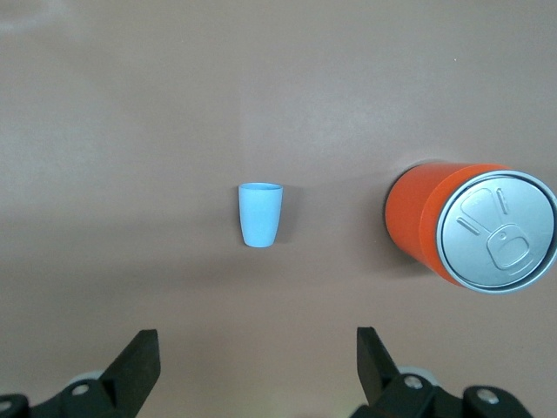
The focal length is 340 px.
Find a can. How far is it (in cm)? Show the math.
Position in the image: (476, 222)
Endpoints: (469, 288), (472, 163)
Apparent size = sqrt((472 - 469)**2 + (288 - 163)**2) = 125 px
Actual size ~ 16.9 cm
Distance from the camera = focal length * actual size / apparent size = 340 * 16.9 / 125 = 46.0 cm
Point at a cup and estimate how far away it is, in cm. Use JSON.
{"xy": [259, 199], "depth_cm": 56.9}
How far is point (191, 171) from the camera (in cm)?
62.8
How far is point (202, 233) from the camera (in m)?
0.647
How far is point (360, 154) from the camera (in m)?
0.621
